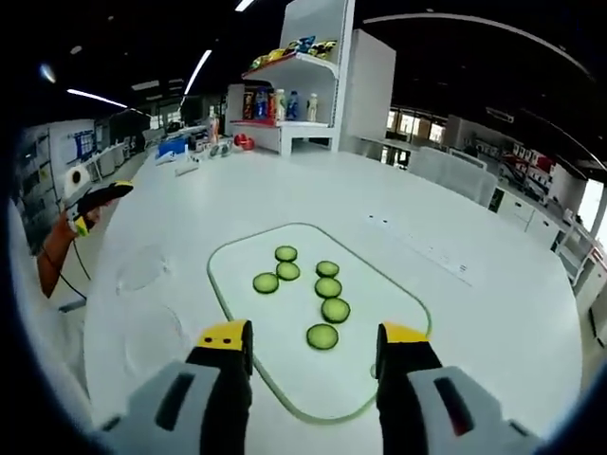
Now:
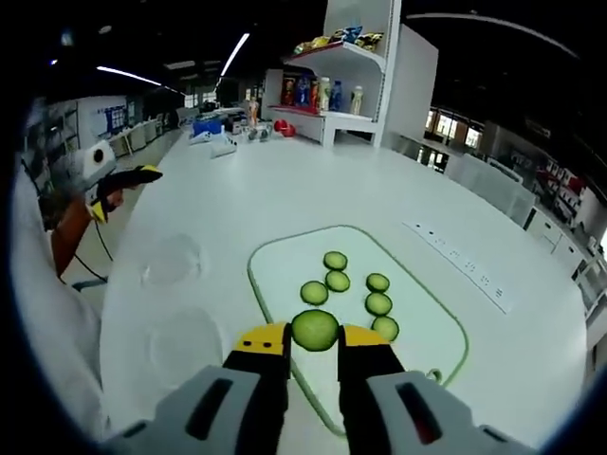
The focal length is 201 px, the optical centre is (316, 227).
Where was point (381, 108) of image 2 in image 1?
[336, 113]
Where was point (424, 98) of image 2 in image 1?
[383, 99]
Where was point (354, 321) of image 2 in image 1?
[304, 305]
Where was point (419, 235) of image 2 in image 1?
[372, 224]
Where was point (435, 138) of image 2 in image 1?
[398, 137]
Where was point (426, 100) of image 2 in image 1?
[385, 102]
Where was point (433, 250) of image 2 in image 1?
[387, 236]
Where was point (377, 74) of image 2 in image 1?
[331, 80]
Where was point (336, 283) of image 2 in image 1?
[286, 273]
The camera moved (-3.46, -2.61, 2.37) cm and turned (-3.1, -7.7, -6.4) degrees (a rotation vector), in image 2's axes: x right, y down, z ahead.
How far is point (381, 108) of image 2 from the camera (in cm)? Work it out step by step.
Same point in image 1: (336, 113)
Lens distortion: too large to triangulate
Depth ≈ 89.6 cm
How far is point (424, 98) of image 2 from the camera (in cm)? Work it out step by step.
Same point in image 1: (383, 99)
Lens distortion: too large to triangulate
Depth ≈ 226.1 cm
